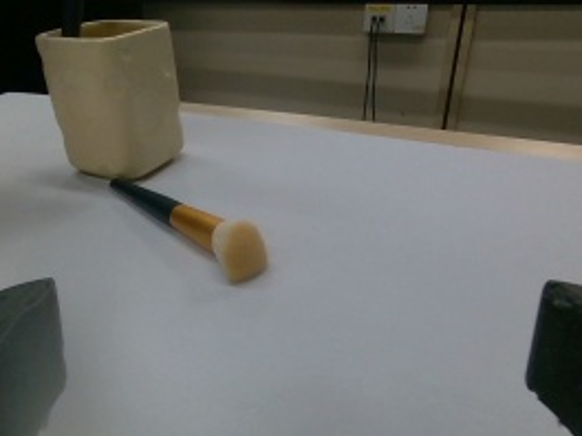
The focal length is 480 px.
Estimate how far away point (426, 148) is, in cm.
41.4
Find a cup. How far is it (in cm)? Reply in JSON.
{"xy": [109, 69], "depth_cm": 33.3}
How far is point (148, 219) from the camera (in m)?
0.336
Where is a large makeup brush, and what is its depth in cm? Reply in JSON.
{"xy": [230, 236], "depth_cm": 26.5}
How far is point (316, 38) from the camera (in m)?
1.464
